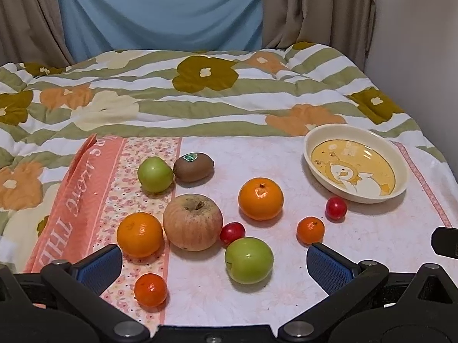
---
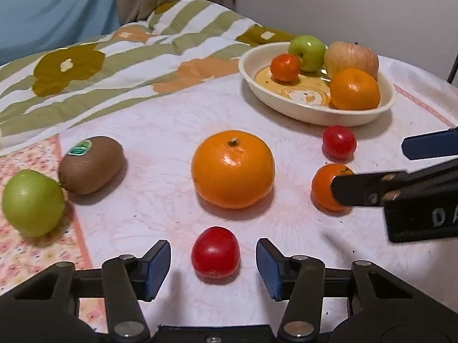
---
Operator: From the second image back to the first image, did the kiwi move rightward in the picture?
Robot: yes
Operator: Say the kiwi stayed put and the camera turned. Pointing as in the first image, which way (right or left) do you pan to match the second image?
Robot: right
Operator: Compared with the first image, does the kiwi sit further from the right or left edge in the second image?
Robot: right
